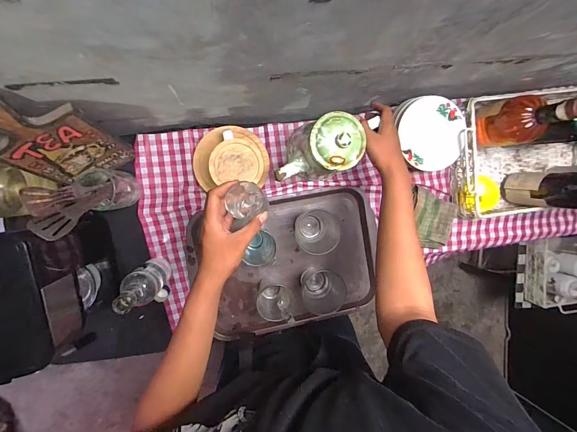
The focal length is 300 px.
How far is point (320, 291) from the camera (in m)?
0.650
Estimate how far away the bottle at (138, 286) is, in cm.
56.7
